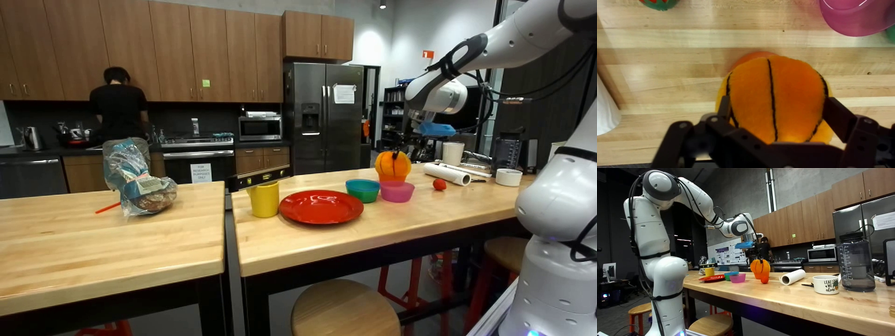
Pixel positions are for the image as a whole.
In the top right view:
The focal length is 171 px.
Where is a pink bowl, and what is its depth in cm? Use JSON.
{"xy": [855, 18], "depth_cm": 21.7}
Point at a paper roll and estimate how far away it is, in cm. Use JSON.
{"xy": [606, 112], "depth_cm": 26.7}
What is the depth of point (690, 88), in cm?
28.4
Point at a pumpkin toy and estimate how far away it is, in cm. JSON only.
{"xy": [795, 98], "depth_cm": 15.3}
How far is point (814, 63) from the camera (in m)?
0.271
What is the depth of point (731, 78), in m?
0.176
